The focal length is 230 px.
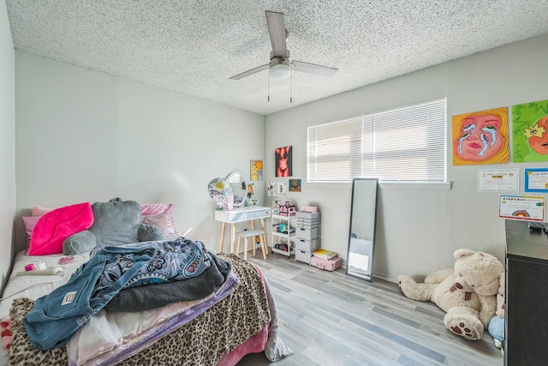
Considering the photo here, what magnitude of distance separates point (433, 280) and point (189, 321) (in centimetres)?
244

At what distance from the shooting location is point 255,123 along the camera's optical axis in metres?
4.18

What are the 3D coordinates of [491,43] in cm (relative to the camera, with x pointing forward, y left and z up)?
(206, -193, 124)

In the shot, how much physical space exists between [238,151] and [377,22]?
2.64 metres

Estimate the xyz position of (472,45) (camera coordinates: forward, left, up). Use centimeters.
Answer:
(210, -180, 124)

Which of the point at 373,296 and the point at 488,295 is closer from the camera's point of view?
the point at 488,295

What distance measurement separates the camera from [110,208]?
232 cm

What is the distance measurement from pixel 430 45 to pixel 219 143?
2.84 metres

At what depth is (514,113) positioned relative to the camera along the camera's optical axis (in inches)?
81.0

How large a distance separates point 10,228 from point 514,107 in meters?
4.41

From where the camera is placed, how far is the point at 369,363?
158 centimetres

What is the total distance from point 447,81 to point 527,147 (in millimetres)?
941

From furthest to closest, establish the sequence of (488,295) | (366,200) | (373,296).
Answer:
(366,200) > (373,296) > (488,295)

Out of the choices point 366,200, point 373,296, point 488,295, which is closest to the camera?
point 488,295

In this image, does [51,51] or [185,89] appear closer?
[51,51]

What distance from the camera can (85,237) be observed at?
2.04 m

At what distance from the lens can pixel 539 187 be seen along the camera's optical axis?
6.44 feet

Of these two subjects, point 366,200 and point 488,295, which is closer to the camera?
point 488,295

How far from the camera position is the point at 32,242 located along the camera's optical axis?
195cm

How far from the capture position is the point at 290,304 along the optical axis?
233 centimetres

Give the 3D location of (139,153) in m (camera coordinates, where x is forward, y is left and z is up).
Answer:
(2.88, 1.67, 0.37)

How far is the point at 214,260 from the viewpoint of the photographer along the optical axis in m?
1.36

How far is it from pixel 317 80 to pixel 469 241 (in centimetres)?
236
